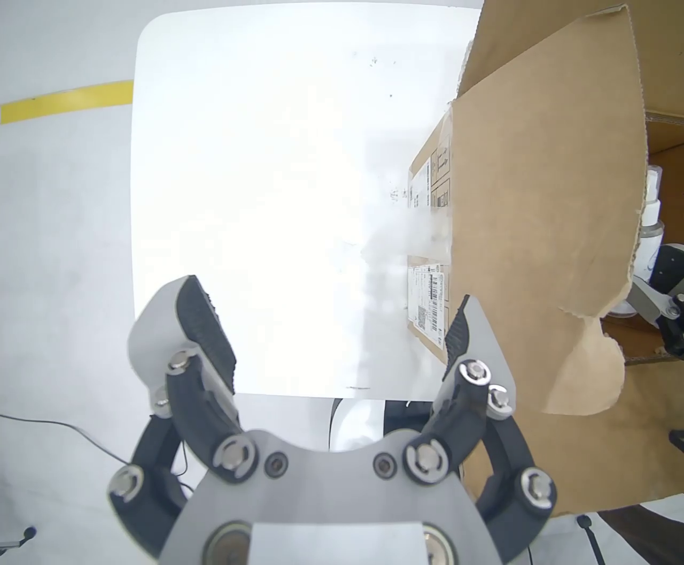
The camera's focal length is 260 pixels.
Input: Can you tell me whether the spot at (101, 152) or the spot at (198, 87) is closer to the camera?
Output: The spot at (198, 87)
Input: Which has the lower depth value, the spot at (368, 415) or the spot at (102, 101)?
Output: The spot at (368, 415)
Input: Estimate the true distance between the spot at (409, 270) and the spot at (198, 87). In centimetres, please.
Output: 42.1 cm
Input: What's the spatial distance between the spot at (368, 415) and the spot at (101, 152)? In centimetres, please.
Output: 139.1 cm
